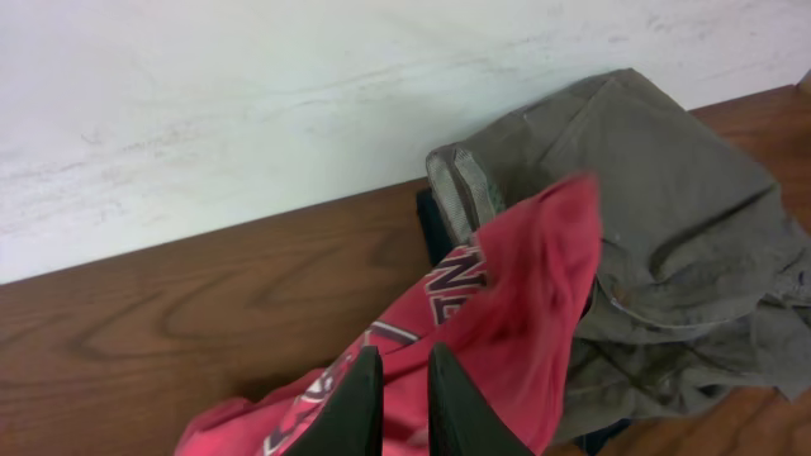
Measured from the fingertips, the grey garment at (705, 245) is 31.7cm away.
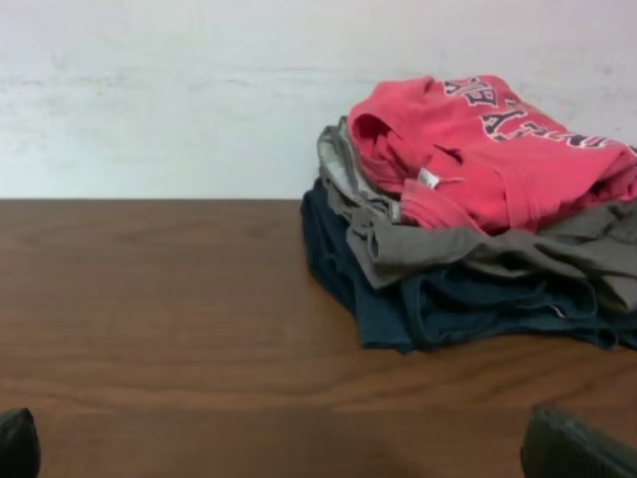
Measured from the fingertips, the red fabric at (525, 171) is 31.8cm away.
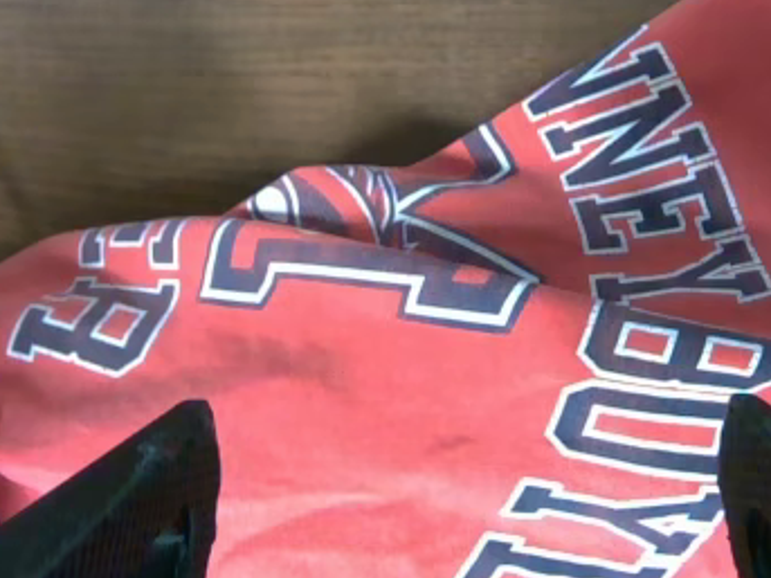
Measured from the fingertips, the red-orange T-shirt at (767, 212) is 13.3cm away.
